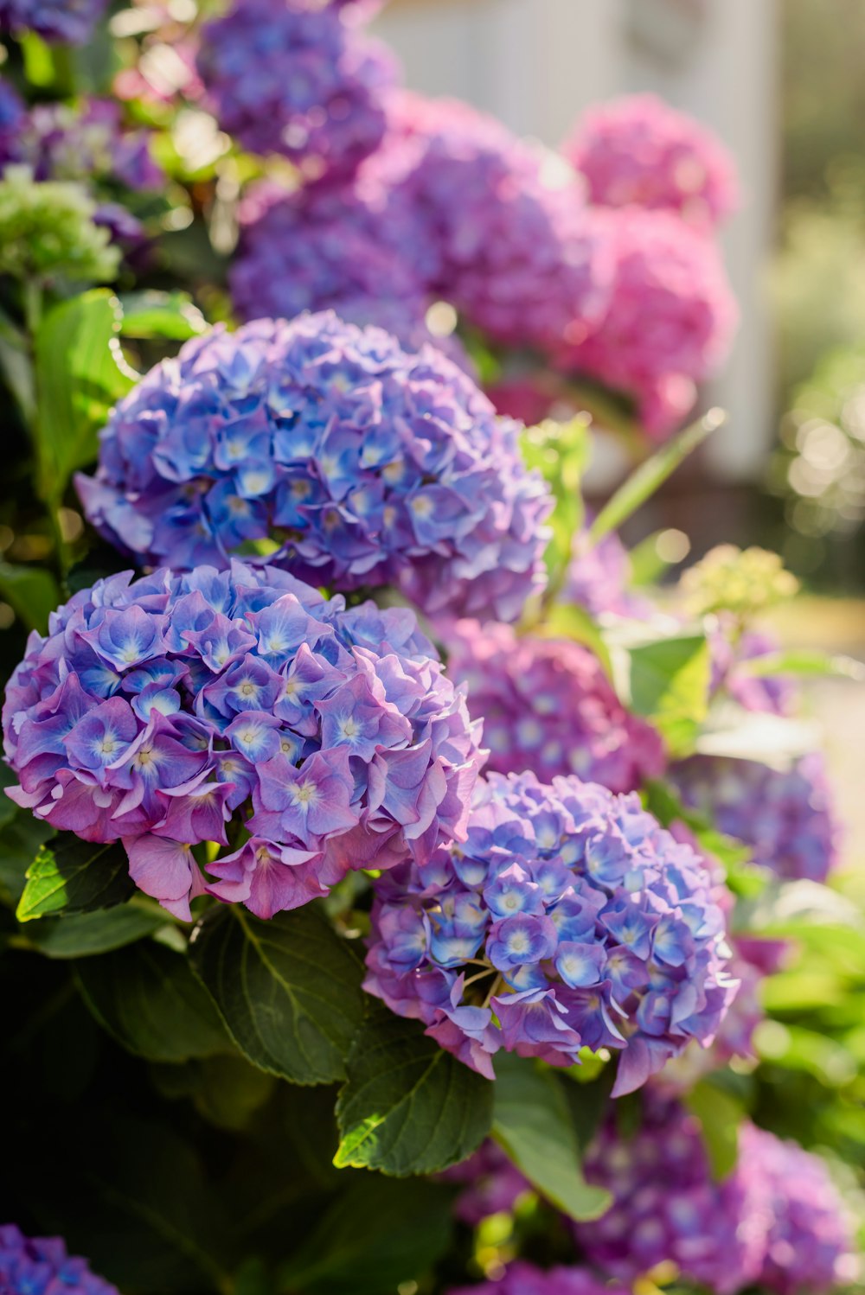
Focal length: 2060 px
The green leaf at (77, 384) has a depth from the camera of 29.3 inches.
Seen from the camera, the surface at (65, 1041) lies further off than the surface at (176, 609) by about 7.8 inches.
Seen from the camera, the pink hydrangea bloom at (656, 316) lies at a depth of 49.2 inches.
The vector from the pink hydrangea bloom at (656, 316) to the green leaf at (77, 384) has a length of 22.9 inches.
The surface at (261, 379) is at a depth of 27.3 inches.
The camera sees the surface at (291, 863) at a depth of 22.9 inches.
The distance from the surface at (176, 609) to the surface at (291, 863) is 3.3 inches.
